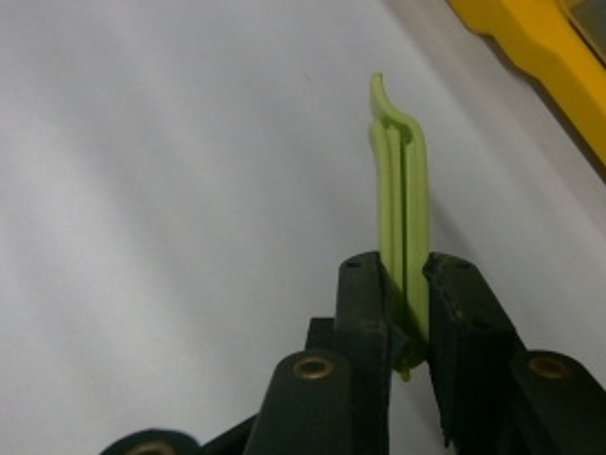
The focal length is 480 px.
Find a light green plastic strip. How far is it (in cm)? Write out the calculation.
Position in the image: (399, 146)
Endpoints: (395, 107), (415, 365)
Apparent span = sqrt((415 - 395)^2 + (365 - 107)^2) = 259 px
Real span: about 4.7 cm
Depth = focal length * real span / apparent span = 480 * 4.7 / 259 = 8.7 cm
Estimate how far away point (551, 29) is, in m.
0.160
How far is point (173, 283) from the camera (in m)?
0.150
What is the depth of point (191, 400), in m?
0.142
